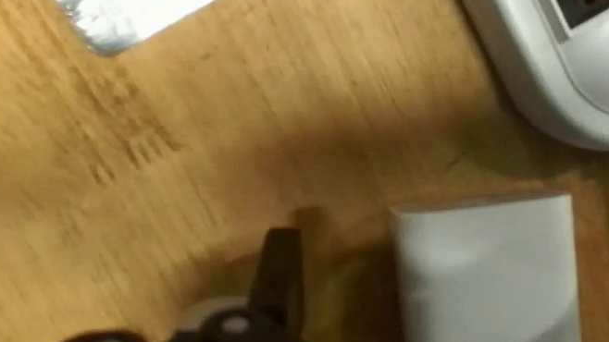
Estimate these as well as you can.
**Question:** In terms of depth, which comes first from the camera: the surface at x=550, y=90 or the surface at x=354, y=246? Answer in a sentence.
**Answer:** I'd say the surface at x=550, y=90.

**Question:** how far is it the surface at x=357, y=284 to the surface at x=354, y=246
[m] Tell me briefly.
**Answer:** Around 0.010 m, point to point.

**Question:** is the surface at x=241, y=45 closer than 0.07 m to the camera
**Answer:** no

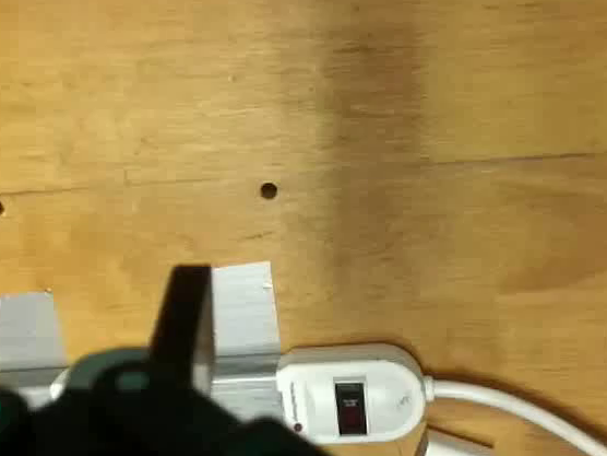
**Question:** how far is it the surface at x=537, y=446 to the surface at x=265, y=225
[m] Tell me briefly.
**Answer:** Around 0.204 m, point to point.

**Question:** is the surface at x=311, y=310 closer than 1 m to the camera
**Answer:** yes

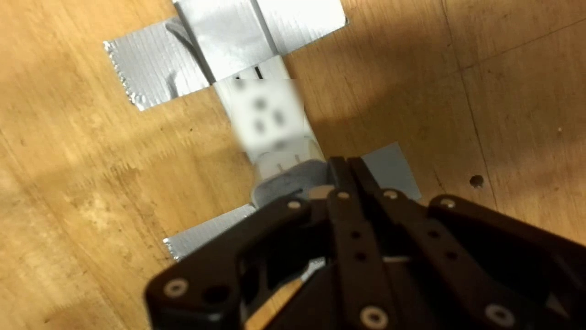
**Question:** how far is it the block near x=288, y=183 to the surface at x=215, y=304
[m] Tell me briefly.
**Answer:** Around 0.099 m, point to point.

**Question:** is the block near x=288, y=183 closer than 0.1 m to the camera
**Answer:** no

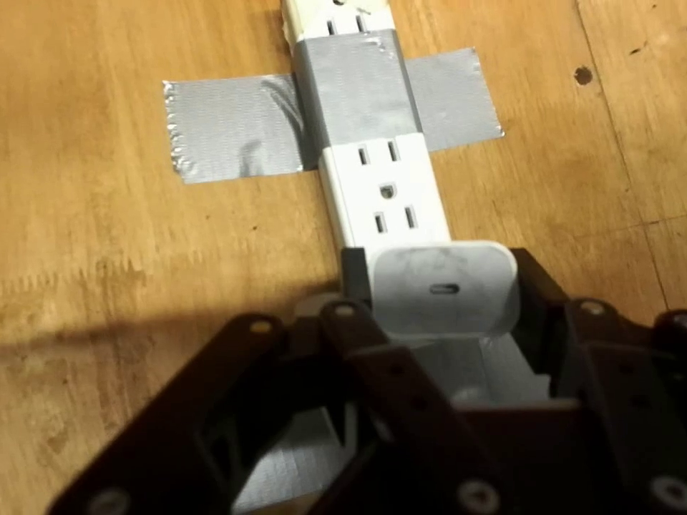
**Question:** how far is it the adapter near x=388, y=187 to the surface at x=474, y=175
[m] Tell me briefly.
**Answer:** Around 0.054 m, point to point.

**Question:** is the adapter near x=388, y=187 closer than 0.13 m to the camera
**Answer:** no

